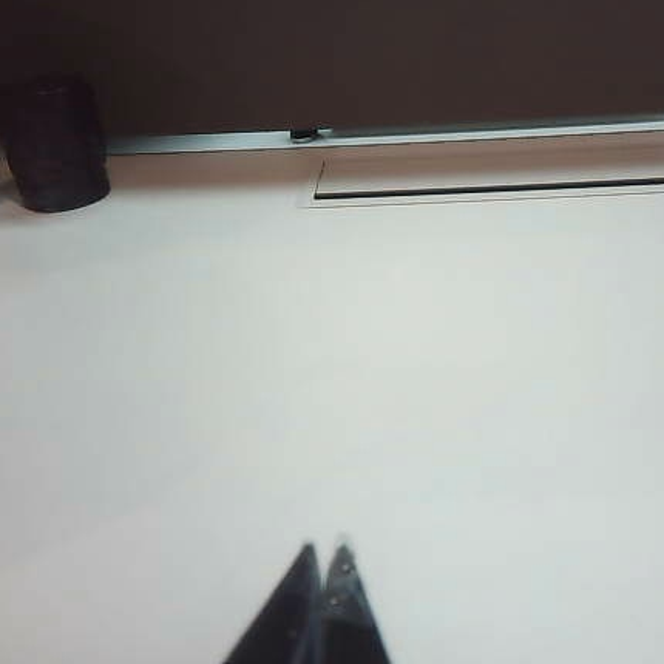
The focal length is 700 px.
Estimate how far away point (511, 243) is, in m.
0.513
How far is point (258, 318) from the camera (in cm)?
44.1
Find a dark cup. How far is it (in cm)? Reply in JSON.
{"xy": [51, 141], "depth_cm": 58.6}
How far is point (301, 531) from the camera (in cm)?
29.3
